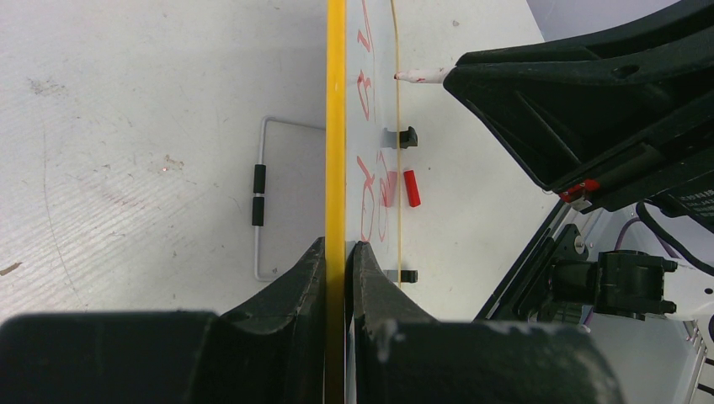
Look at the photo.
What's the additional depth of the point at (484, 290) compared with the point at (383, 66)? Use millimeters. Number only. 240
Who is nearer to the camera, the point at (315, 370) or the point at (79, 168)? point at (315, 370)
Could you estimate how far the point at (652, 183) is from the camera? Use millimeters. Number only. 154
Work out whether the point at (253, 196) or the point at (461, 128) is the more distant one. point at (461, 128)
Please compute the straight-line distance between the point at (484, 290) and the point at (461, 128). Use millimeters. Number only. 216
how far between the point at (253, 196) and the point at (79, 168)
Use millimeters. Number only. 130
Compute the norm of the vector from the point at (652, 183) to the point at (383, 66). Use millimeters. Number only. 161
